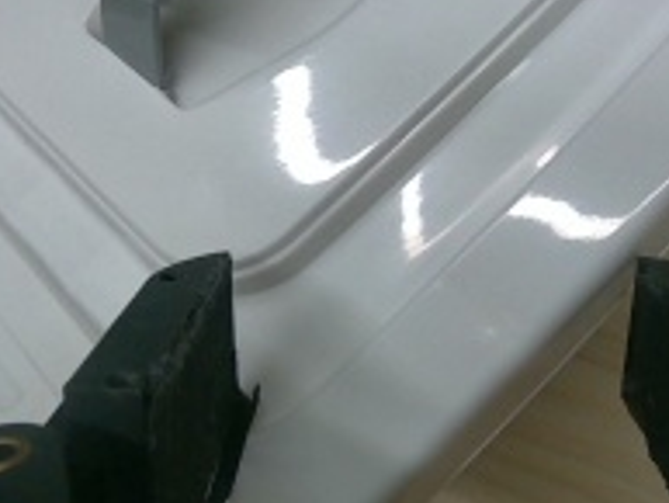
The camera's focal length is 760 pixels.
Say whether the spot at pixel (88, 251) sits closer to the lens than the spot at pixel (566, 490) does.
Yep.
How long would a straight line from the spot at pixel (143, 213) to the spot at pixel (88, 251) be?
In the real scene, the spot at pixel (143, 213) and the spot at pixel (88, 251) are separated by 0.011m, point to point.
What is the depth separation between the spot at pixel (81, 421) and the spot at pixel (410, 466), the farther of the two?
The depth of the spot at pixel (410, 466) minus the depth of the spot at pixel (81, 421) comes out to 0.022m.
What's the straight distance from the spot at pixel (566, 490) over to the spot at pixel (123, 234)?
The distance of the spot at pixel (566, 490) from the spot at pixel (123, 234) is about 0.147m.
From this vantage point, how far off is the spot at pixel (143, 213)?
The scene depth at the spot at pixel (143, 213) is 0.130m.
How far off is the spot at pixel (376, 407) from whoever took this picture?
The estimated depth of the spot at pixel (376, 407) from the camera is 0.092m.
